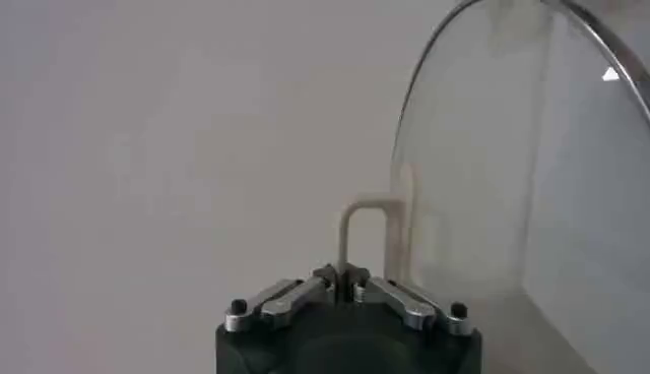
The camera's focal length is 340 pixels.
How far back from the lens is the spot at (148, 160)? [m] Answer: About 0.637 m from the camera.
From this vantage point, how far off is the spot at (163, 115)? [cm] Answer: Looks like 61.2 cm.
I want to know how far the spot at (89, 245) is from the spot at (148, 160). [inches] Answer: It's about 9.4 in.
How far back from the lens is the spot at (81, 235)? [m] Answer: I'd say 0.690 m.
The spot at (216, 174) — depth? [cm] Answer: It's roughly 63.3 cm from the lens.
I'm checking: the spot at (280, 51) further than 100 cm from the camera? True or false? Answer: False.
